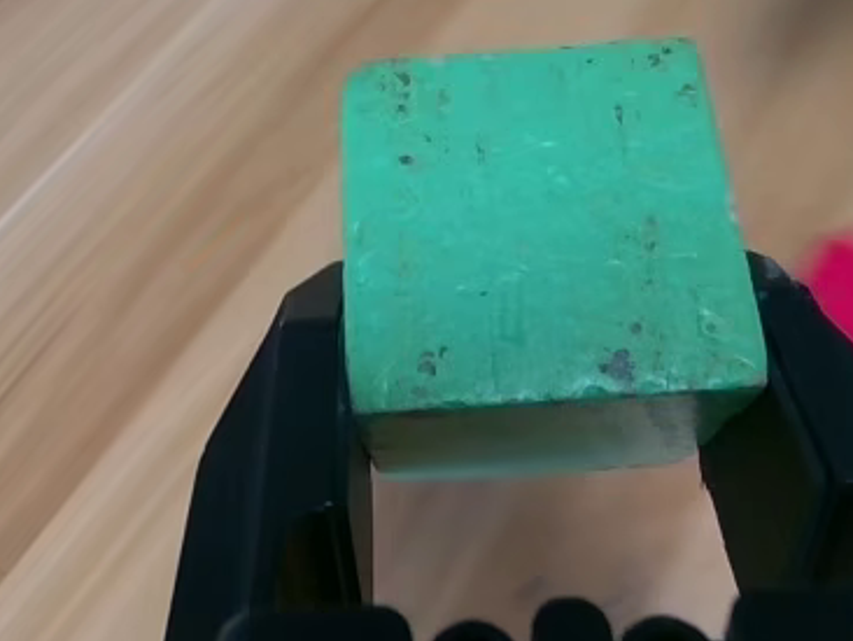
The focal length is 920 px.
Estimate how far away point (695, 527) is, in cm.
20.7
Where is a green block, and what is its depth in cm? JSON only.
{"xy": [551, 248], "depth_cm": 9.1}
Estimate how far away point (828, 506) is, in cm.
7.9
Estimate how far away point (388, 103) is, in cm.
9.9
